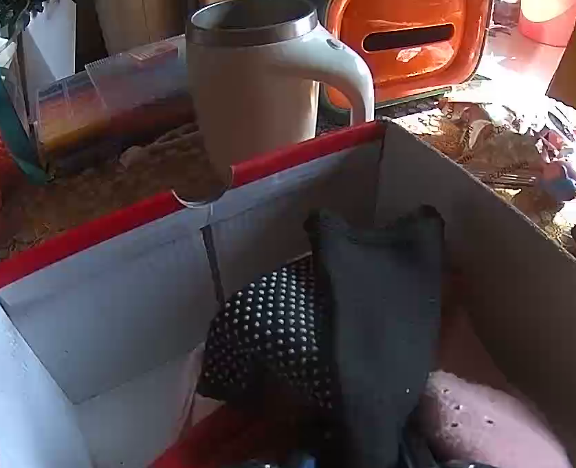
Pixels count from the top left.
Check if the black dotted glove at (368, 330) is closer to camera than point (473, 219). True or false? True
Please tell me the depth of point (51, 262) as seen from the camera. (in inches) I'd say 7.8 inches.
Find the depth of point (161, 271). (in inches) 9.0 inches from the camera.
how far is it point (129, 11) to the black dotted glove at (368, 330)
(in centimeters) About 158.3 centimeters, straight-line.
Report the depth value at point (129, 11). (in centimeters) Approximately 145.1 centimeters.
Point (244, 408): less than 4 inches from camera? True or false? False
